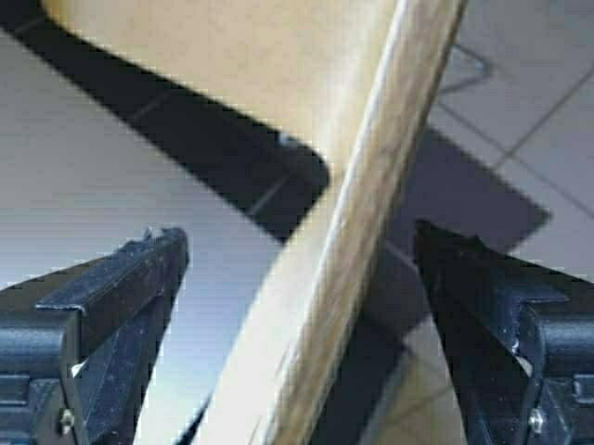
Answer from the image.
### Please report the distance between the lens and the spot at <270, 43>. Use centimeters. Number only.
55.5

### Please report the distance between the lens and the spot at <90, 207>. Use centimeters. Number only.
93.7

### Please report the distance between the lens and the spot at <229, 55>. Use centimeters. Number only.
57.3

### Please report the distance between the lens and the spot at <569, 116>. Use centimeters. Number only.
97.8

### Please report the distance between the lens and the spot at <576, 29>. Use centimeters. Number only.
90.5

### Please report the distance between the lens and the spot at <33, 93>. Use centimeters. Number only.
100.2

